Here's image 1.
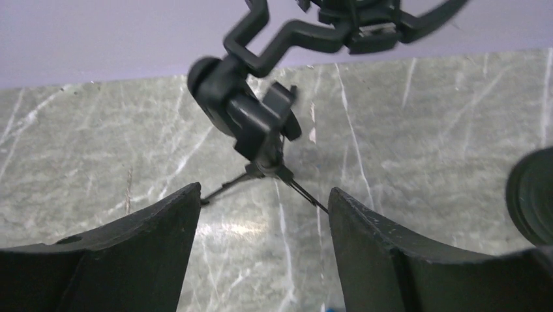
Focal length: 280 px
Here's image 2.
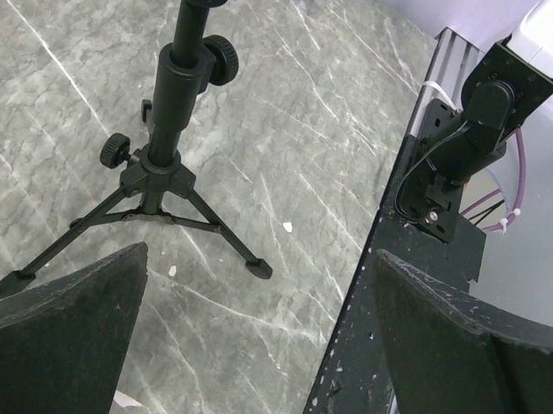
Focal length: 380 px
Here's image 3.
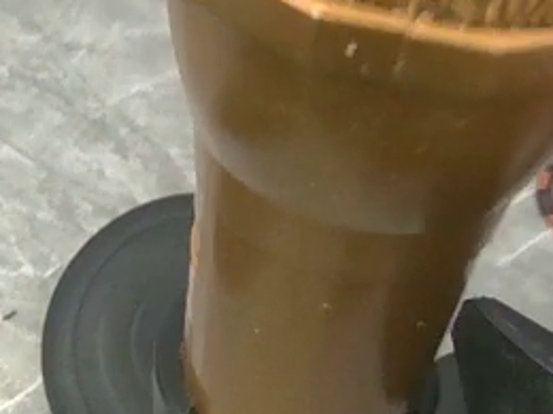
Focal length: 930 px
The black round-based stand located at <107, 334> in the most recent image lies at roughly 31.2 centimetres from the camera.
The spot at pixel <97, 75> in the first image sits 36.3 centimetres from the camera.
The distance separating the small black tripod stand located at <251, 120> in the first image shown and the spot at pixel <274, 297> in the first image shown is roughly 25.8 centimetres.
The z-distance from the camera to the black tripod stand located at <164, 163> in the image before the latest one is 21.3 centimetres.
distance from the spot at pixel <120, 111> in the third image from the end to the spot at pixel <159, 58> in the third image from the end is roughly 8.5 centimetres
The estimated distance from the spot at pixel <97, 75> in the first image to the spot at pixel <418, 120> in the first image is 40.2 centimetres.
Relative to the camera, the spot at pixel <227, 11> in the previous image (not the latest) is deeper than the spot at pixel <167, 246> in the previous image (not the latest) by 14.0 centimetres.
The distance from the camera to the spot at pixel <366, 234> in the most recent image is 9.1 centimetres.
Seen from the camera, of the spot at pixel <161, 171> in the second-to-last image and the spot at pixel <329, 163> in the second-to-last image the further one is the spot at pixel <329, 163> in the second-to-last image.
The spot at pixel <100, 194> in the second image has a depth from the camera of 28.5 centimetres.
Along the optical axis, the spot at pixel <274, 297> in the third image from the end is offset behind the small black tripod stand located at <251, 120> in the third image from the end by 20.2 centimetres.
